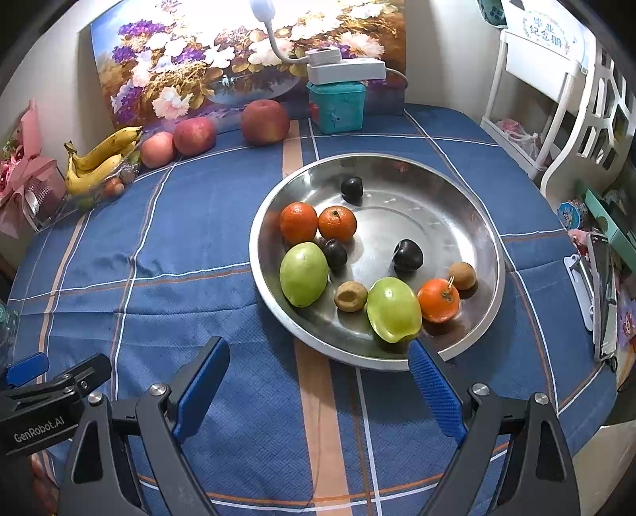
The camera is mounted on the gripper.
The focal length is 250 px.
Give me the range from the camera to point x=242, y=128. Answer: About 0.315 m.
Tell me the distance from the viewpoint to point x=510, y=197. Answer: Around 0.268 m.
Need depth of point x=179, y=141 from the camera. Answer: 0.322 m.
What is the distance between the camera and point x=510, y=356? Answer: About 0.163 m from the camera.
